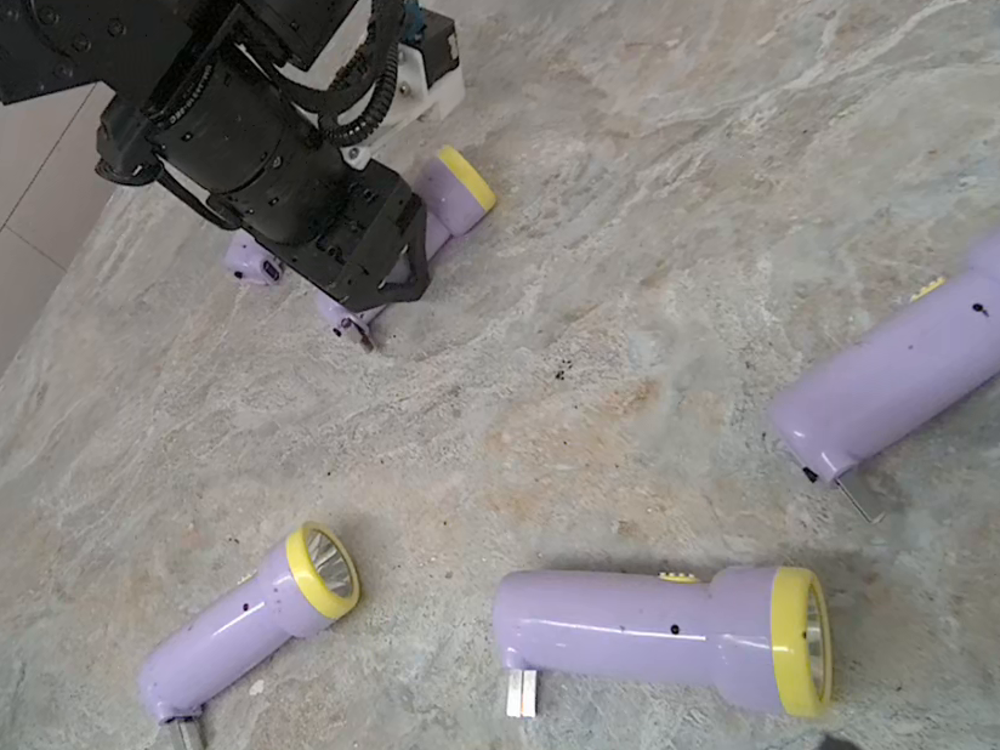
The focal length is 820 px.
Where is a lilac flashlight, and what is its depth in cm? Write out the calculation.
Location: (299, 591)
Opposite edges: (156, 720), (343, 546)
Size in the image = sqrt((343 - 156)**2 + (720 - 546)**2) = 255 px
Physical size ~ 12.6 cm
Distance = focal length * physical size / size in the image = 820 * 12.6 / 255 = 40.5 cm
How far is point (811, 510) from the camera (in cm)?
32.6
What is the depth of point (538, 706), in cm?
34.5
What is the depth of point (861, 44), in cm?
42.2
